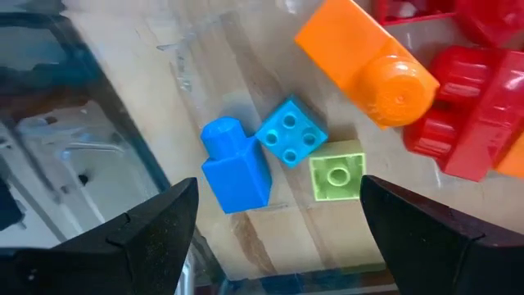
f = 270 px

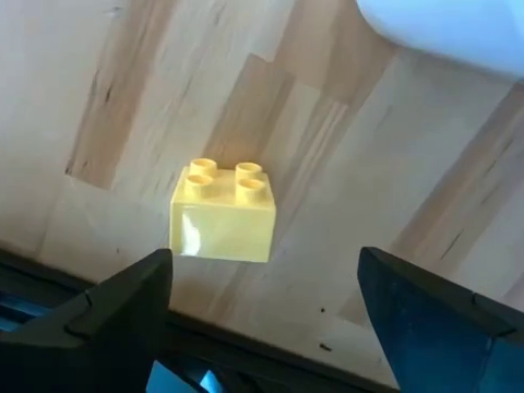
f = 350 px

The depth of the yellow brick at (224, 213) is 10.4 cm.
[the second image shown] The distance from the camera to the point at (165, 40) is 11.4 cm.
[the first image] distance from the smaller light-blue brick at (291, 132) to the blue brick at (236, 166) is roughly 4.0 cm
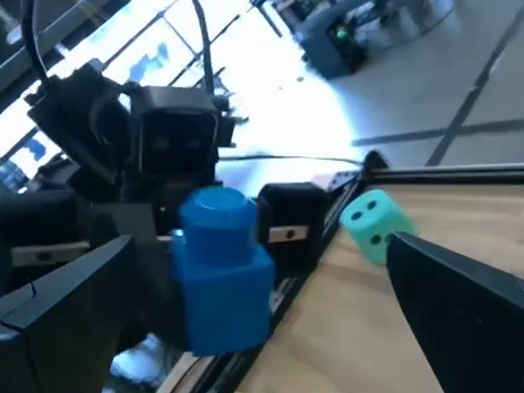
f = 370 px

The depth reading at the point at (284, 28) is 420.9 cm.
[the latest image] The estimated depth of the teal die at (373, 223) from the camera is 54.2 cm.
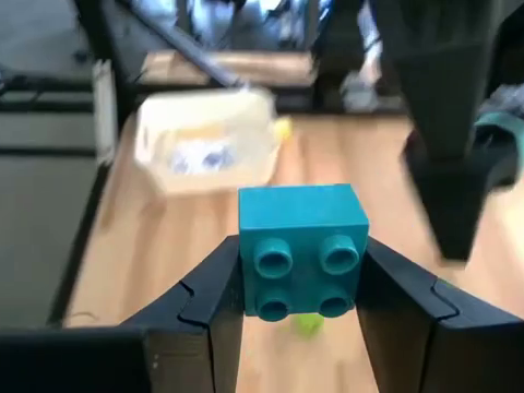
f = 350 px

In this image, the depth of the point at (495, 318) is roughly 5.9 cm.
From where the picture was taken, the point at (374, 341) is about 8.4 cm away.
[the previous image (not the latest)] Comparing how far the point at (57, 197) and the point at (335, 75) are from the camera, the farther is the point at (335, 75).
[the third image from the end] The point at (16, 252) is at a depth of 14.2 cm.
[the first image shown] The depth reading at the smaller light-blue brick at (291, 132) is 16.0 cm.
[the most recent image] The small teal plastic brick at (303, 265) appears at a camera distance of 9.1 cm.
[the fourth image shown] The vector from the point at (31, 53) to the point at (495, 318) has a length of 276.3 cm.
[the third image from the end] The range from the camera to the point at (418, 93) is 12.8 cm.
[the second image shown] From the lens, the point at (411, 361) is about 8.3 cm away.
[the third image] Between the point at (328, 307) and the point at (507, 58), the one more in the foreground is the point at (328, 307).
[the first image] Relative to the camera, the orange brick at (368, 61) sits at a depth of 11.7 cm.
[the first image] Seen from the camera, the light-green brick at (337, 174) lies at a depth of 16.7 cm.
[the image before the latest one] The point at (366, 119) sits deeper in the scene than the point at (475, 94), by 62.9 cm.
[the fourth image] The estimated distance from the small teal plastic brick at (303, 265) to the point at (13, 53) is 277.5 cm.
